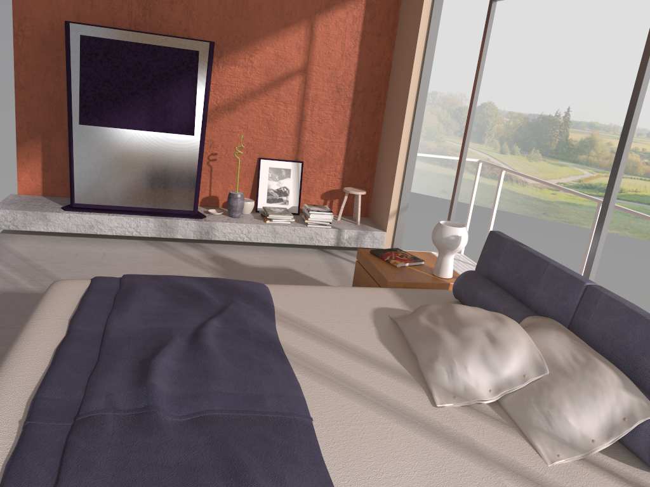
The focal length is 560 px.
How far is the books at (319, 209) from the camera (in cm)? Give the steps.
Opposite edges: (301, 208), (331, 210)
Real size: about 29.8 cm
Apparent size = sqrt((331 - 301)^2 + (210 - 208)^2) = 30 px
Depth = focal length * real size / apparent size = 560 * 29.8 / 30 = 556.3 cm
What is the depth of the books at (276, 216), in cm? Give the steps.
Opposite edges: (263, 214), (293, 215)
Real size: about 29.2 cm
Apparent size = sqrt((293 - 263)^2 + (215 - 214)^2) = 30 px
Depth = focal length * real size / apparent size = 560 * 29.2 / 30 = 545.1 cm
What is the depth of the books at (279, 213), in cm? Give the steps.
Opposite edges: (262, 213), (292, 214)
Real size: about 29.8 cm
Apparent size = sqrt((292 - 262)^2 + (214 - 213)^2) = 30 px
Depth = focal length * real size / apparent size = 560 * 29.8 / 30 = 556.3 cm
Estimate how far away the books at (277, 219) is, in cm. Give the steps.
Opposite edges: (262, 217), (293, 219)
Real size: about 31.4 cm
Apparent size = sqrt((293 - 262)^2 + (219 - 217)^2) = 31 px
Depth = focal length * real size / apparent size = 560 * 31.4 / 31 = 567.2 cm
